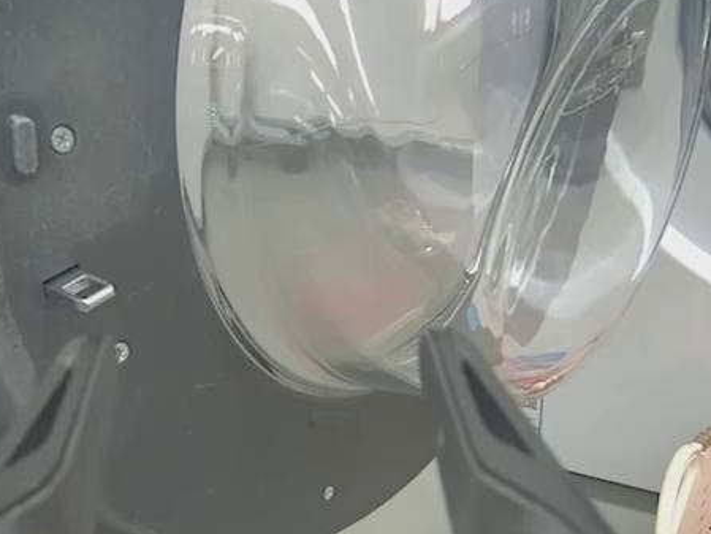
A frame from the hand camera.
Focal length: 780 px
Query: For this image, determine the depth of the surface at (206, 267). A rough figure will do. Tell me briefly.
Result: Depth: 26cm.
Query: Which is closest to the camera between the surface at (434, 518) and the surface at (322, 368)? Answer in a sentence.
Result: The closer one is the surface at (322, 368).
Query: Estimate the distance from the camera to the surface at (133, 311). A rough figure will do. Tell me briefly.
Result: 24cm or so.
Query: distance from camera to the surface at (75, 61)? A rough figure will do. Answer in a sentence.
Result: That's 20cm.
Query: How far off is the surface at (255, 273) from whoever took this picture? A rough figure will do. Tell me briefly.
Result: Around 27cm.
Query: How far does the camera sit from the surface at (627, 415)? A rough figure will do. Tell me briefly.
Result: 67cm from the camera.
